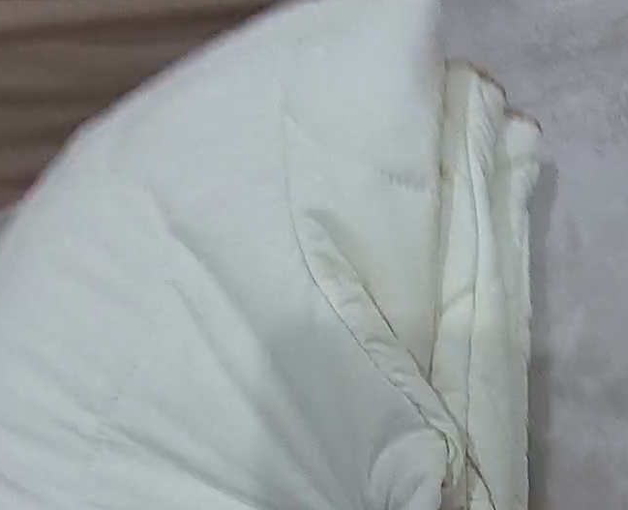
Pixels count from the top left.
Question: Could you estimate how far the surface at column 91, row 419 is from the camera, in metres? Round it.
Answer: 0.17

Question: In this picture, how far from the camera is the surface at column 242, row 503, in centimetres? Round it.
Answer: 14

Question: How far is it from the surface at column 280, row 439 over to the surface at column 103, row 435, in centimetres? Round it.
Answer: 6

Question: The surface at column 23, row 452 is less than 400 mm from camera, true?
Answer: yes

